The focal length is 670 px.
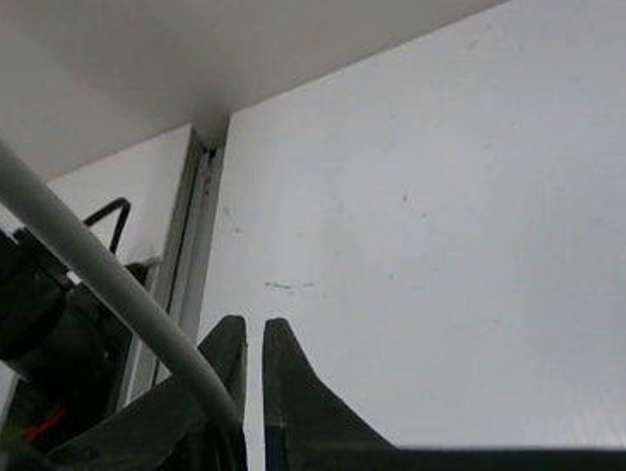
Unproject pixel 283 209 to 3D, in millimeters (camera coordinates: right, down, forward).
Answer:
(-24, -20, 535)

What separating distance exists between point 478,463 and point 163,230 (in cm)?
56.0

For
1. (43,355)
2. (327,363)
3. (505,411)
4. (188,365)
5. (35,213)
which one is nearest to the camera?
(35,213)

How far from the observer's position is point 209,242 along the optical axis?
568 millimetres

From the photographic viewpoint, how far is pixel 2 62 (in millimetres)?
634

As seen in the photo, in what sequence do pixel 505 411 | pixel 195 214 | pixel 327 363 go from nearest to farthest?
pixel 505 411 → pixel 327 363 → pixel 195 214

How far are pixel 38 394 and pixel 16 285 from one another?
123 millimetres

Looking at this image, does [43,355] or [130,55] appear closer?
[43,355]

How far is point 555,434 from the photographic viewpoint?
0.321 metres

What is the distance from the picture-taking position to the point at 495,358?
1.190 feet

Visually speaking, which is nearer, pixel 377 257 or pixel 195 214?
pixel 377 257

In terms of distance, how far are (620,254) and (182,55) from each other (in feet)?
1.415

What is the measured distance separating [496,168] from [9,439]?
39.9 cm

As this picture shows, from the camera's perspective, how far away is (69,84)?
2.154 ft

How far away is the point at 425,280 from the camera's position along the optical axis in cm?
42.2

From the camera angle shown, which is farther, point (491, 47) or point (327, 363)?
point (491, 47)

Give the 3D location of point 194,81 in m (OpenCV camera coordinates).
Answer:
(-0.117, -0.151, 0.655)

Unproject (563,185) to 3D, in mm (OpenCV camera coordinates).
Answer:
(157, -31, 429)

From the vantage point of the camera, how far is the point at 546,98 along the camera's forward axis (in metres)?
0.494

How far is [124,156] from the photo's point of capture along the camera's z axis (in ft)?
2.310

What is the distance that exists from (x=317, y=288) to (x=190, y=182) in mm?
239

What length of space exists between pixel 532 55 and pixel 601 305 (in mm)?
252

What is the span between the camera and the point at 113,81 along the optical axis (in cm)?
65.4
